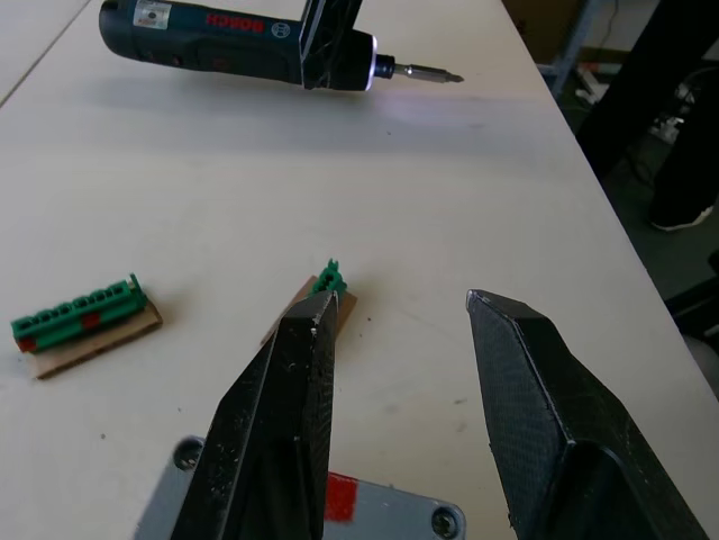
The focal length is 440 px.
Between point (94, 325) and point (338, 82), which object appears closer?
point (94, 325)

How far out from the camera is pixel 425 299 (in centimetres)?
22.1

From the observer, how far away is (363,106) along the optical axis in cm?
32.4

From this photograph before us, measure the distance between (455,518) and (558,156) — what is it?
0.274 meters

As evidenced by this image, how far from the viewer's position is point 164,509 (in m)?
0.105

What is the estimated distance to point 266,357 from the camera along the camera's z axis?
0.072 metres

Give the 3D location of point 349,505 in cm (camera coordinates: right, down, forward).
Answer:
(-0.2, 5.9, 11.0)

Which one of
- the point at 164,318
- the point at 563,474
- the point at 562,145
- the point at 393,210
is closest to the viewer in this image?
the point at 563,474

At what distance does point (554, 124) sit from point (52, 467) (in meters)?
0.367

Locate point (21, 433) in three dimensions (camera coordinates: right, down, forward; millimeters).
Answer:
(-126, 62, 163)

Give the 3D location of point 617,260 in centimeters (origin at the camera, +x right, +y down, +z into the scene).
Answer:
(14.9, -0.4, 25.5)

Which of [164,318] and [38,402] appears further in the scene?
[164,318]

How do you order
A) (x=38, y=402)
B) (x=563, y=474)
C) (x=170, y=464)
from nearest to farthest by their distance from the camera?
1. (x=563, y=474)
2. (x=170, y=464)
3. (x=38, y=402)

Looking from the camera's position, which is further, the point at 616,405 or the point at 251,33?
the point at 251,33

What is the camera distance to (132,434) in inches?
6.57

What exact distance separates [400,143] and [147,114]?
0.170m

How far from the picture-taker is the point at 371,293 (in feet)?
0.722

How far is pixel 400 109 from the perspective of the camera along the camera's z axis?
0.326 meters

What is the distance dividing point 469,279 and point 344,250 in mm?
67

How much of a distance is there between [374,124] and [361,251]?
0.119 metres

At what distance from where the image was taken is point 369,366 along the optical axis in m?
0.195

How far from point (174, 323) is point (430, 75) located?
9.93 inches

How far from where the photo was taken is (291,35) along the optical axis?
269 millimetres
